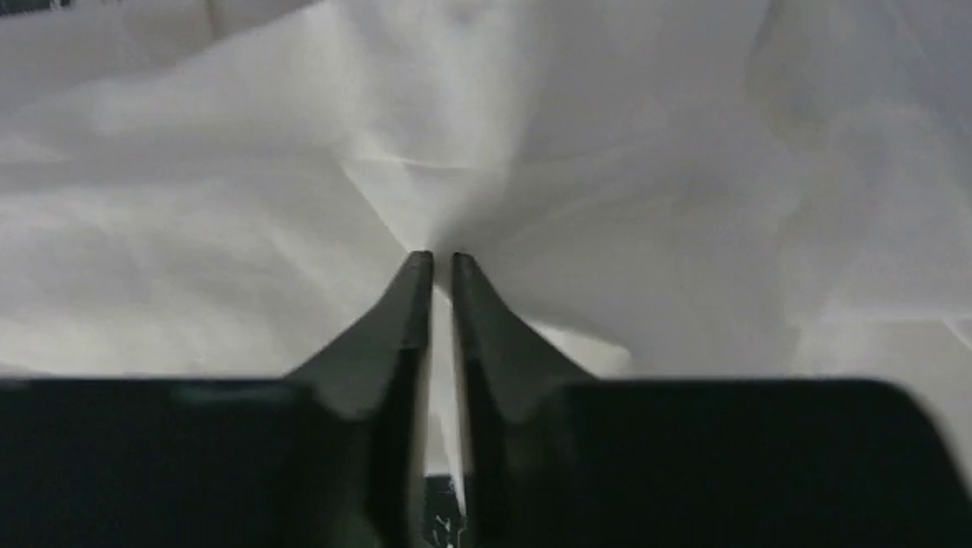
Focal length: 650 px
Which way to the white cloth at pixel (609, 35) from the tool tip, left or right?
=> Right
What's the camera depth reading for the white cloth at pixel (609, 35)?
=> Approx. 0.166 meters
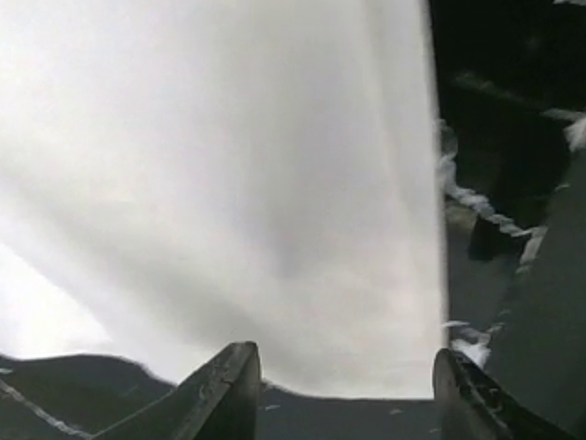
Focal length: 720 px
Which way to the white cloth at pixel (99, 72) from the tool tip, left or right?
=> Left
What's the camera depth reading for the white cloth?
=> Approx. 0.158 meters
